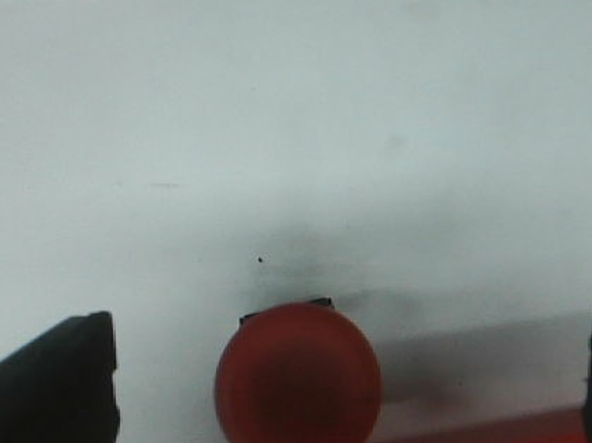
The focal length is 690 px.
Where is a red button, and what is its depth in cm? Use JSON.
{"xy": [298, 380], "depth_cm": 15.8}
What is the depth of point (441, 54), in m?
0.255
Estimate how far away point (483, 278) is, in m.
0.241
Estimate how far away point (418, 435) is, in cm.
22.6
